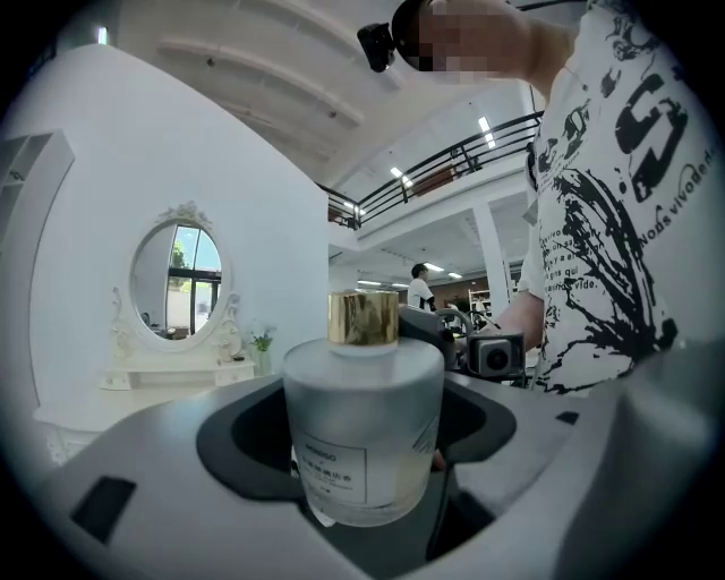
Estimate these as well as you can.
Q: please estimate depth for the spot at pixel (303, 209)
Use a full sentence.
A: Seen from the camera, the spot at pixel (303, 209) lies at a depth of 114.4 cm.
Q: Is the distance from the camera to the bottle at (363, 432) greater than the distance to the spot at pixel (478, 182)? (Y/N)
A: N.
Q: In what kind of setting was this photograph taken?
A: A large indoor space with an upper level
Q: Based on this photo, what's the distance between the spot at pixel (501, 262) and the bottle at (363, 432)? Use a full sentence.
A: The direct distance between the spot at pixel (501, 262) and the bottle at (363, 432) works out to 249.9 cm.
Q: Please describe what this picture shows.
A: A wide-angle view shows a frosted glass bottle with a shiny gold cap in front of a gripper, with a person in a patterned shirt on the right and a white vanity with an oval mirror on the left.
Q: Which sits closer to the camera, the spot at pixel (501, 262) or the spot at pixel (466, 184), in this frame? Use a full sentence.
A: Looking at the spot at pixel (501, 262) and the spot at pixel (466, 184), the camera sits closer to the spot at pixel (501, 262).
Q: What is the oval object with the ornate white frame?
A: It is a mirror.
